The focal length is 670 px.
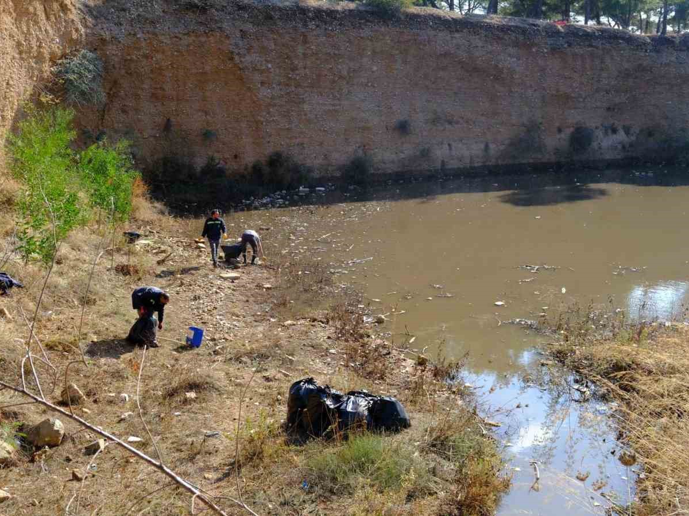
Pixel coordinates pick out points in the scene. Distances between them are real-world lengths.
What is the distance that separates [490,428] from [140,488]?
357 centimetres

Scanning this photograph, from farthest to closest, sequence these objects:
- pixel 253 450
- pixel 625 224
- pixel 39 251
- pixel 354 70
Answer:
pixel 354 70
pixel 625 224
pixel 39 251
pixel 253 450

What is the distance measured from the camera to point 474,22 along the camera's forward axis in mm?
24465

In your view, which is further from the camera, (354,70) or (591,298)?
(354,70)

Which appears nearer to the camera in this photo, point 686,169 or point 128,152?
point 128,152

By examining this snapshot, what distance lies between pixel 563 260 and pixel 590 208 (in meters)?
6.04

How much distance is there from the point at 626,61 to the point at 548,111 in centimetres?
436

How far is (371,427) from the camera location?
6.27 metres

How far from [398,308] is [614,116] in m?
20.1

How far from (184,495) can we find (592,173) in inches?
874

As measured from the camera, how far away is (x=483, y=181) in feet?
74.6

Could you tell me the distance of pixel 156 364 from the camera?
7.63 m

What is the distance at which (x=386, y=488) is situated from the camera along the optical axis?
17.8 ft

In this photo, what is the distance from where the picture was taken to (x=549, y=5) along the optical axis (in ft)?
107

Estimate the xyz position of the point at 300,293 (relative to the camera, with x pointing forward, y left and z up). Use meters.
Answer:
(11.04, 0.74, -0.59)

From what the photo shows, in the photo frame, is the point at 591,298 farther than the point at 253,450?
Yes

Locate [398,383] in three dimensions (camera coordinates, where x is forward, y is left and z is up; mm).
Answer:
(7757, -632, -1461)

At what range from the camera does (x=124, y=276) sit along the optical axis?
10558 millimetres

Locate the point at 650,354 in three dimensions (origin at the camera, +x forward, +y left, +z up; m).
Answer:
(7.75, -3.56, -1.12)

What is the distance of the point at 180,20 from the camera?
62.9 feet

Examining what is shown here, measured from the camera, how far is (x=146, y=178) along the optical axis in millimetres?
18286

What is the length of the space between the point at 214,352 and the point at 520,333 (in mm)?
4309

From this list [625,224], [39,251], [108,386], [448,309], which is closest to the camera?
[108,386]
